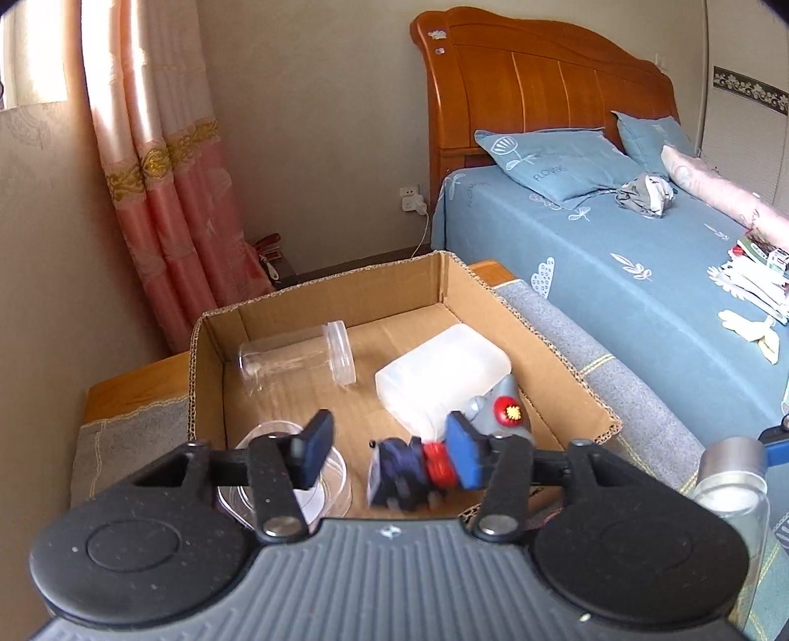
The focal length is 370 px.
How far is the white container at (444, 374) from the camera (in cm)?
26.2
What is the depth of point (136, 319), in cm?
51.6
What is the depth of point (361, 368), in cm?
31.0
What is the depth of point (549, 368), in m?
0.231
